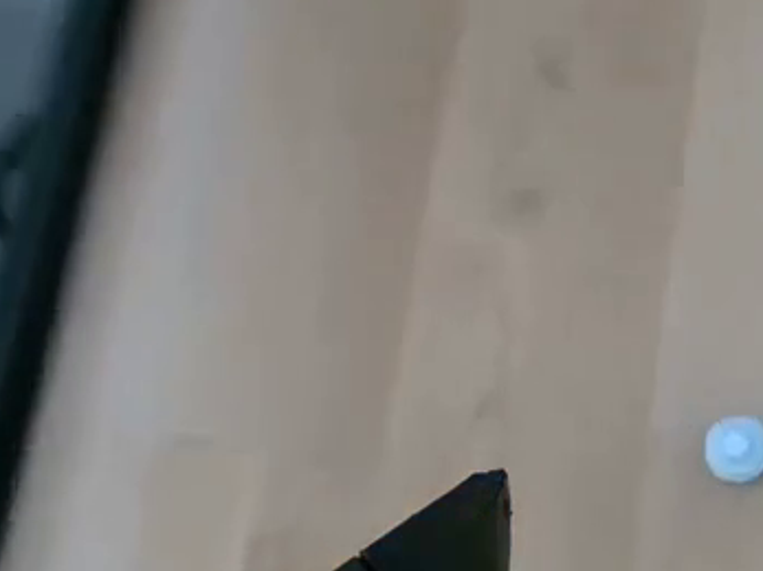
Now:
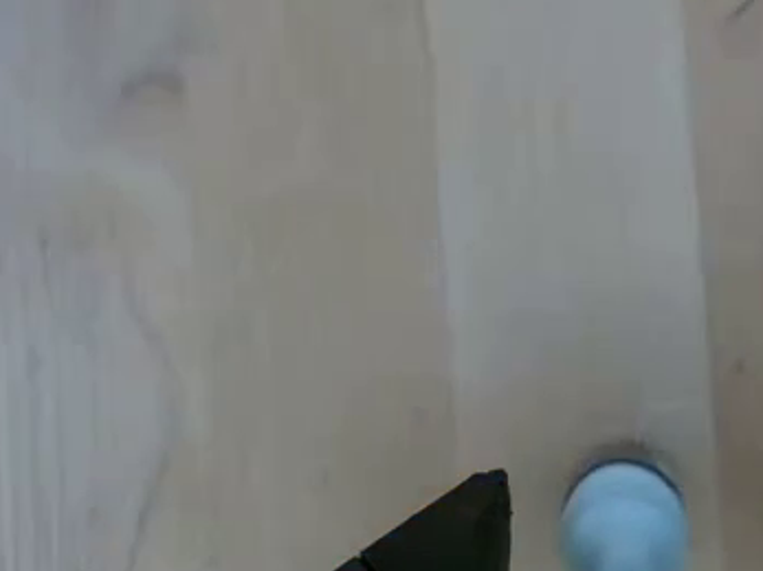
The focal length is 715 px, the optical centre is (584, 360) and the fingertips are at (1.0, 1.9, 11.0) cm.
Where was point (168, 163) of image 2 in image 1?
[529, 244]
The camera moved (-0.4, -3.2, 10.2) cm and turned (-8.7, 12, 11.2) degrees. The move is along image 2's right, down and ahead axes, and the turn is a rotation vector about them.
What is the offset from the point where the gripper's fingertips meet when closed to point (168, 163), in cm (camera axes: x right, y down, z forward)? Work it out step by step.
Same point in image 1: (529, 244)
Lens distortion: small
With the camera's turn undone = (529, 244) rotated by (8.7, -12, -11.2) degrees = (334, 151)
Disparity in x = 334 - 168 = 166 px
Pixels from centre = 334 - 584 = -250 px
Depth = (focal length * move right - pixels from centre * move ahead) / disparity = (715 * (-0.4) - (-250) * 10.2) / 166 = (-286 - (-2550)) / 166 = 2264 / 166 = 13.6 cm
Right of the camera = (x - centre x) * depth / focal length = (168 - 584) * 13.6 / 715 = -7.9 cm
Down from the camera = (y - centre y) * depth / focal length = (163 - 360) * 13.6 / 715 = -3.7 cm
Offset = (right, down, depth) - fingertips = (-7.9, -3.7, 13.6) - (1.0, 1.9, 11.0) = (-8.9, -5.6, 2.6) cm
Between the fingers? no
